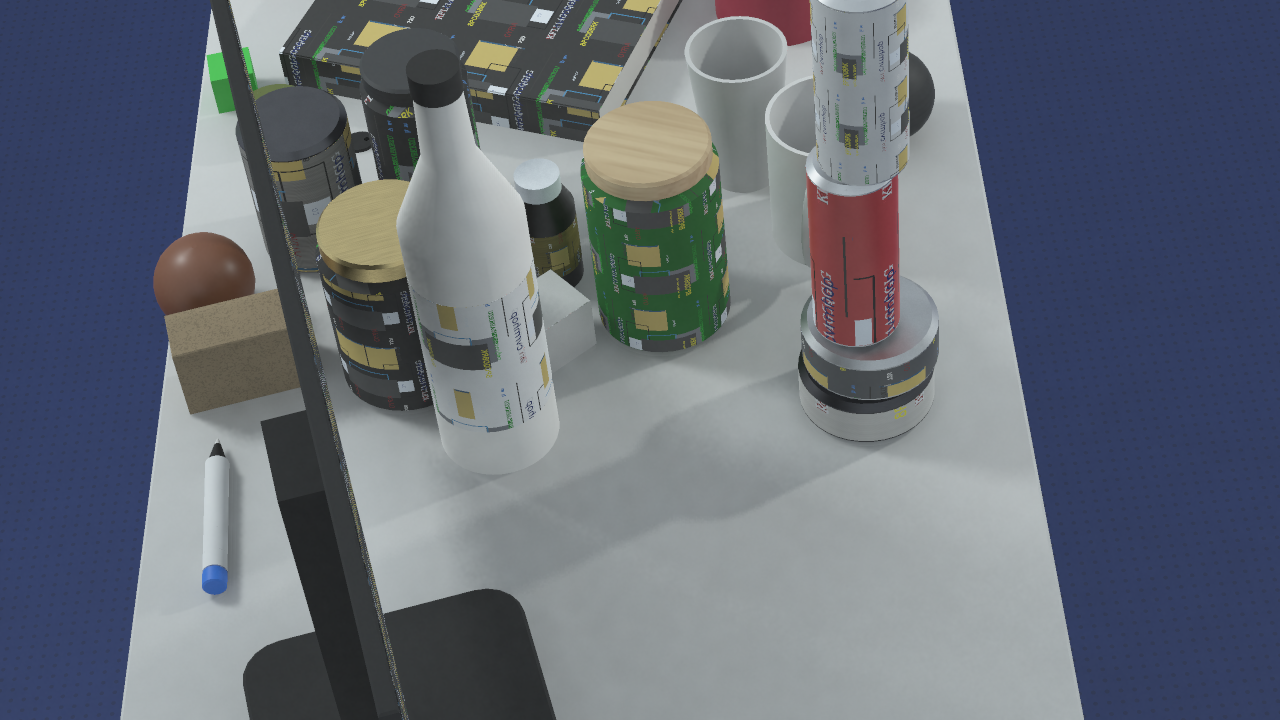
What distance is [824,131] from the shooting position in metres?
1.435

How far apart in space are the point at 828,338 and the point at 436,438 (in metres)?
0.262

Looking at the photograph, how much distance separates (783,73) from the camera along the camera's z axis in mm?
1696

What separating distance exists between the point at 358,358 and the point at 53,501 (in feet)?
3.953

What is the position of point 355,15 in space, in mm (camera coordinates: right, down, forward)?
(-209, -253, 1876)

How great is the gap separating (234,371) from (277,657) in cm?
22.1

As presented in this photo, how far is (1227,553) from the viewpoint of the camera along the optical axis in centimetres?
254.1

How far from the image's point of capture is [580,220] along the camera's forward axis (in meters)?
1.753

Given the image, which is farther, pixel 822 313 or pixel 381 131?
pixel 381 131

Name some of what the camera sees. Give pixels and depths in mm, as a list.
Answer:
- ball (201, 273): 1661 mm
- can (853, 257): 1492 mm

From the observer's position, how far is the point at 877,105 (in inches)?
55.38

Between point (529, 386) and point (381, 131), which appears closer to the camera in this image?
point (529, 386)

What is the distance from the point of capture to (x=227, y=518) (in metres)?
1.583

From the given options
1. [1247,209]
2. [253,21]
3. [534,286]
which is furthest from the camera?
[1247,209]

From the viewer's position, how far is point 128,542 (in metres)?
2.672

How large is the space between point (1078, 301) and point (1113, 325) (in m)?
0.051

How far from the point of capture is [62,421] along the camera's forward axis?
280.0 cm

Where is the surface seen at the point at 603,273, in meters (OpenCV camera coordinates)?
(-0.023, -0.055, 1.625)
